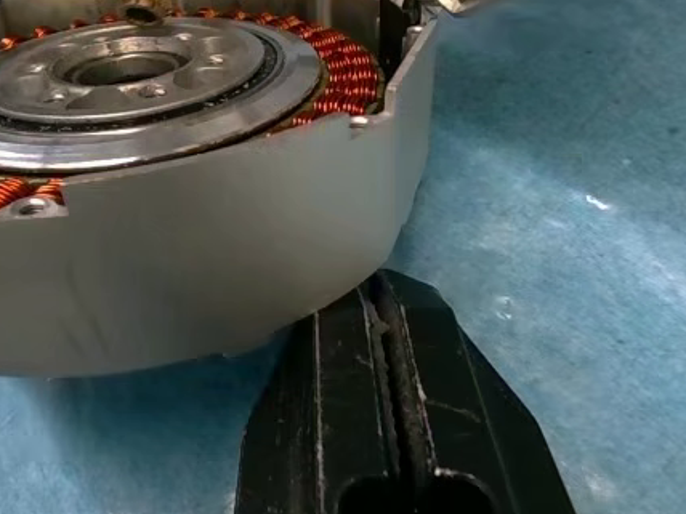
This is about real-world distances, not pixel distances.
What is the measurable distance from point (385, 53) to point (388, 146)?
4.3 centimetres

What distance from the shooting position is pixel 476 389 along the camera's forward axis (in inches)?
2.65

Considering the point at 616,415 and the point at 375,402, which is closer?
the point at 375,402

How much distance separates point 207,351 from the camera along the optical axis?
69 millimetres

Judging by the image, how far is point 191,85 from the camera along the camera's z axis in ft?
0.279

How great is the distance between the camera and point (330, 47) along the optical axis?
0.100 meters

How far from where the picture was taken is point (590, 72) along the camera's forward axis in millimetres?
119

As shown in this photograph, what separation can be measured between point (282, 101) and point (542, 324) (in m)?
0.051

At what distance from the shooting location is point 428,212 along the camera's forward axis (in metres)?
0.111

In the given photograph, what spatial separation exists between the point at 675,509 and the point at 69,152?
86 millimetres

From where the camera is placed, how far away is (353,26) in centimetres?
11.0

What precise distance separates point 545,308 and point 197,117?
5.9 cm

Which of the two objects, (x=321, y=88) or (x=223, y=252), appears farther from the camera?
(x=321, y=88)

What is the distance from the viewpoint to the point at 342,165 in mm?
66

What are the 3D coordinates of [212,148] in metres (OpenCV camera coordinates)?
(-0.015, -0.013, 0.073)

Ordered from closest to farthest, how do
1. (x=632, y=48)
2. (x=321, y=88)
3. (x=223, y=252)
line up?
1. (x=223, y=252)
2. (x=321, y=88)
3. (x=632, y=48)

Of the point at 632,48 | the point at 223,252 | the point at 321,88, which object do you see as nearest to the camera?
the point at 223,252

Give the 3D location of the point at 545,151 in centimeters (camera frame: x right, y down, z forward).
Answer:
(3.5, -1.8, 11.2)

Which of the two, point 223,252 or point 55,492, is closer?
point 223,252

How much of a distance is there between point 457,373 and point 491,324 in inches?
1.26

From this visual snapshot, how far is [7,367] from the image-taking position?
0.067 m

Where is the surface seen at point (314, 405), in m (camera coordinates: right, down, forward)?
(-0.003, 0.015, 0.064)

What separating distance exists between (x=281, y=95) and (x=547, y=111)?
0.181ft
